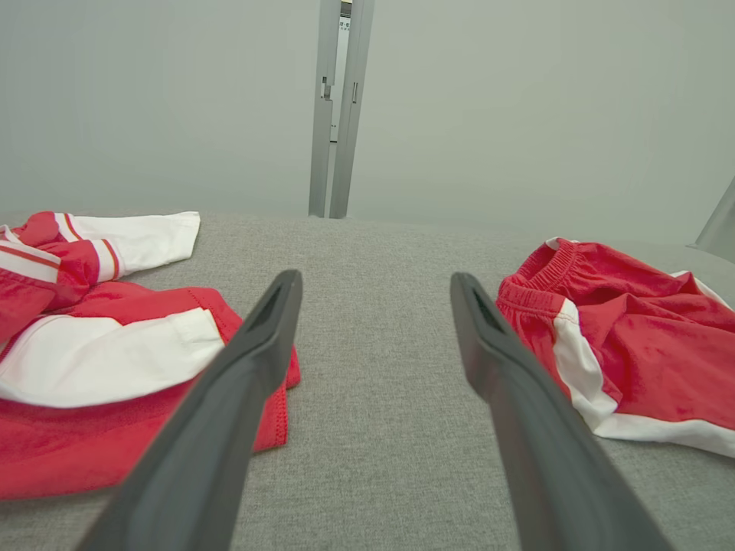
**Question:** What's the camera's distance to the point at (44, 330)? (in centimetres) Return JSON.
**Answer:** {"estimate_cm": 20}

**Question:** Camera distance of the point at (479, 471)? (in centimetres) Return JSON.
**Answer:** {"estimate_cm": 21}

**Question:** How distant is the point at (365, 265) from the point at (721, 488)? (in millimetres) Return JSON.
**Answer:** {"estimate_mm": 302}

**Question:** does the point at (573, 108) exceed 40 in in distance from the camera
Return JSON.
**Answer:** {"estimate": false}

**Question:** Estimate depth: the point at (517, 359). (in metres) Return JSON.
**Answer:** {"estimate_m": 0.07}

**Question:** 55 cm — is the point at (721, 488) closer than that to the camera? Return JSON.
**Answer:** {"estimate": true}

